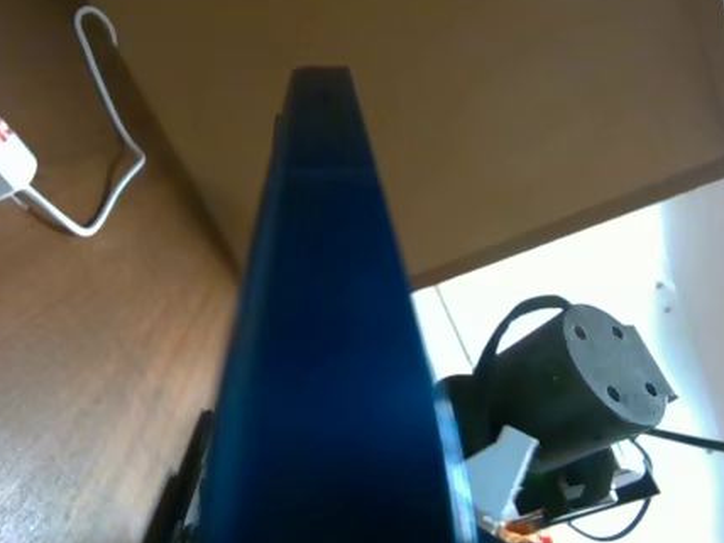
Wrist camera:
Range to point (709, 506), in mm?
3066 mm or so.
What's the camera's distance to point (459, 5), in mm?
That's 783 mm.
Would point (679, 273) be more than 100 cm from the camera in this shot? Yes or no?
Yes
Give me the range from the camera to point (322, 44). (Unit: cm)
80.6 cm or so.
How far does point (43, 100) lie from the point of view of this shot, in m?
Close to 0.574 m.
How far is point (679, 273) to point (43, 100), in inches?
That's roughly 129.0 in.
